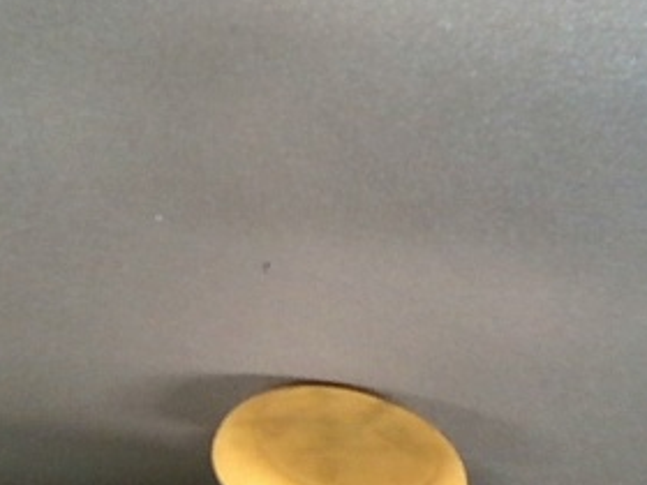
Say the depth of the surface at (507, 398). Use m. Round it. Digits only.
0.15
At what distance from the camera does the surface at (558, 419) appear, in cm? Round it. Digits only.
15
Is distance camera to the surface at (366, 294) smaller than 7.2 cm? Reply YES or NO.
NO
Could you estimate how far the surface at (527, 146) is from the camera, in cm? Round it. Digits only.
14
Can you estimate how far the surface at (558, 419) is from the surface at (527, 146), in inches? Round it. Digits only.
2
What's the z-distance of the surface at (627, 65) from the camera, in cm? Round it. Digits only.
14
